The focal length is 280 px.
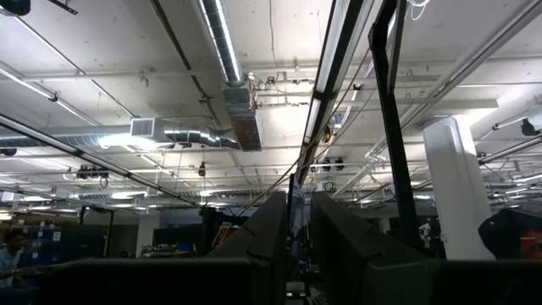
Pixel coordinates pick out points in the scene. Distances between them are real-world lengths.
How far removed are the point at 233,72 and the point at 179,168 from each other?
3286 millimetres

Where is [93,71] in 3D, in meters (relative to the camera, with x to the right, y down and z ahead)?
(-1.904, -0.885, 2.876)

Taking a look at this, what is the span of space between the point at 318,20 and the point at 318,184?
3656mm

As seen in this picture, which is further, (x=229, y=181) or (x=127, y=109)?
(x=229, y=181)

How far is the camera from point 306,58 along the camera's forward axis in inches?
106.74

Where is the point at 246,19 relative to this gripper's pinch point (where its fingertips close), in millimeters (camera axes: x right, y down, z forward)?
(-233, -1153, 2180)

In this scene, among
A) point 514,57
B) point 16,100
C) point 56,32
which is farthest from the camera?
point 16,100

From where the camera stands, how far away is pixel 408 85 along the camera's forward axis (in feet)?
9.990

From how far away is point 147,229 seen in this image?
201.22 inches

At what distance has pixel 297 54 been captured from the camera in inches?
104.38

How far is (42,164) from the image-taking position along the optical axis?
4706mm

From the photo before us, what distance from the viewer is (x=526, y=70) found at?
2.956 metres

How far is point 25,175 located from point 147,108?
11.368 feet

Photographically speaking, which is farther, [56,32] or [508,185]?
[508,185]

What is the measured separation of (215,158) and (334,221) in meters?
4.949

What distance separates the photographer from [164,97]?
129.50 inches

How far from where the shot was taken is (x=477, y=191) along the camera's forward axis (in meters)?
3.150

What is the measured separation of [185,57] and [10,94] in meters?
2.235

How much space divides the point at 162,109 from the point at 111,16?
54.39 inches

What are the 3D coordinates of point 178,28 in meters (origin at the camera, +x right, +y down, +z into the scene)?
(-0.838, -1.116, 2.400)

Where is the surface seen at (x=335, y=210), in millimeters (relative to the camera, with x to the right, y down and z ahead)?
(20, 17, 86)

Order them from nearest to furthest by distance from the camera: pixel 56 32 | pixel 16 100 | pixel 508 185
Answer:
pixel 56 32
pixel 16 100
pixel 508 185

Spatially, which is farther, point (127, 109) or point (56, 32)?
point (127, 109)

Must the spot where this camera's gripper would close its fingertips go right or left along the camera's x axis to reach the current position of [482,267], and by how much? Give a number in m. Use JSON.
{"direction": "right", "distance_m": 0.017}

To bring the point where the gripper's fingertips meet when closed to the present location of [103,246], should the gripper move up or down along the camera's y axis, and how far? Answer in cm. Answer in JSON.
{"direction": "down", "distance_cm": 126.6}

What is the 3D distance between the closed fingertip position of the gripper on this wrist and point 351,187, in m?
5.578

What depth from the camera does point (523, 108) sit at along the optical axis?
11.838 ft
